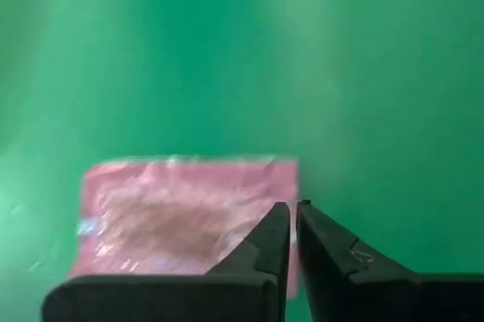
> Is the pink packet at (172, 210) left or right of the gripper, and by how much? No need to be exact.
Should be 2 inches to the left.
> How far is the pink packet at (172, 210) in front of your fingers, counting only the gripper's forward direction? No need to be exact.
Estimated 1 inch.
